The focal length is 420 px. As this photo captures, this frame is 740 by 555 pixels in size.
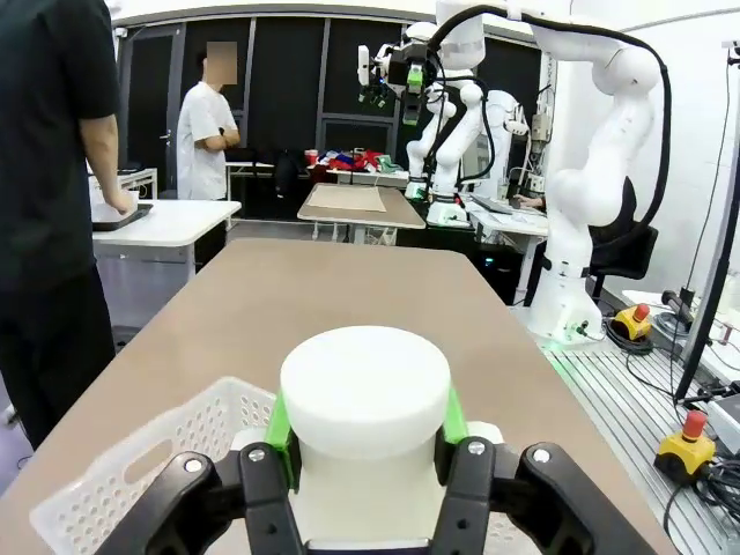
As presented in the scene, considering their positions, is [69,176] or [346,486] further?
[69,176]

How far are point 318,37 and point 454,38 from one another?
4.573 m

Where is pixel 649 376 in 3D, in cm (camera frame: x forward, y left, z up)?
(78.6, -63.5, -20.8)

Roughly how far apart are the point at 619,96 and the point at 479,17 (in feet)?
1.183

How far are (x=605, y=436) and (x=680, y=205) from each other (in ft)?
8.917

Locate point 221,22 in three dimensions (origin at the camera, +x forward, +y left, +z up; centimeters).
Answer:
(432.8, 185.7, 330.1)

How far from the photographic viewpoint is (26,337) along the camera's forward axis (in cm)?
69.1

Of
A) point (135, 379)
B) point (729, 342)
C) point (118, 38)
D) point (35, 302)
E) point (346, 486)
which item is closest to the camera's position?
point (346, 486)

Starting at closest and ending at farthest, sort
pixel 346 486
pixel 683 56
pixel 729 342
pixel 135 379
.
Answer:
pixel 346 486 → pixel 135 379 → pixel 729 342 → pixel 683 56

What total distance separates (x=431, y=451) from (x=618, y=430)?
684 mm

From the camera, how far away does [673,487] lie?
46.8 cm

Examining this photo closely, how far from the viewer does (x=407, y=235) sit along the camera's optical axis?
2.138 metres

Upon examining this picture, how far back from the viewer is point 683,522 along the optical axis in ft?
1.310

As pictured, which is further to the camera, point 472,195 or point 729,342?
point 472,195

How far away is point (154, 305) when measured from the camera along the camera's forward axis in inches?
102.38

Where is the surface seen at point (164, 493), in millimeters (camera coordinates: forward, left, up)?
(81, 47, -49)

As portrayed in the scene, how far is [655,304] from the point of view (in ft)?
3.511

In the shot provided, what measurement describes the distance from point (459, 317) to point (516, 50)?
4.941m

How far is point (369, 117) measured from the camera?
477.4 cm

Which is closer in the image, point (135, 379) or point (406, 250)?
point (135, 379)

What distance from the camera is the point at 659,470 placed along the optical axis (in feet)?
1.670

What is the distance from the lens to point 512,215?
2258mm

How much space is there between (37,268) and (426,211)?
1.957m
